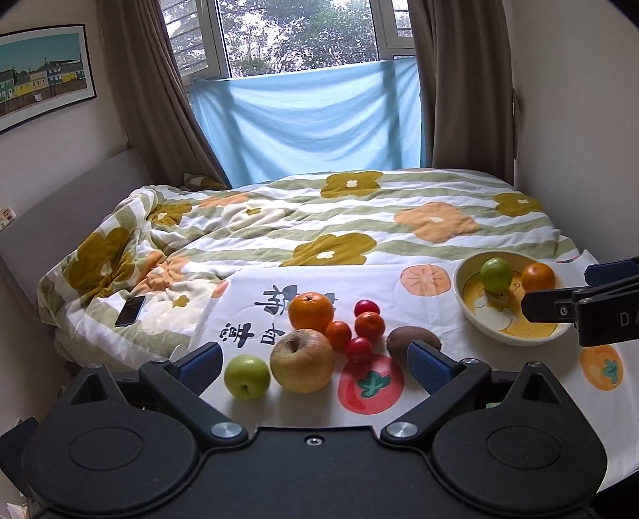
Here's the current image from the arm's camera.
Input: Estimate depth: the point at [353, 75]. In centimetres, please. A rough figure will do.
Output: roughly 134 cm
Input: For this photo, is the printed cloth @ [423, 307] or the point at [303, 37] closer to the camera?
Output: the printed cloth @ [423, 307]
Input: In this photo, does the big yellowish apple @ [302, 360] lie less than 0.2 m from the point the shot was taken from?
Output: no
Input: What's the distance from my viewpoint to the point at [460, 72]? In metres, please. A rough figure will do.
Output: roughly 1.08 m
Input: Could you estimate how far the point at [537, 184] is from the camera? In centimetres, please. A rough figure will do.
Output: roughly 108 cm
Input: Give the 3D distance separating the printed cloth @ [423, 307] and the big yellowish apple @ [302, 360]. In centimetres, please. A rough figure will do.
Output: roughly 21 cm
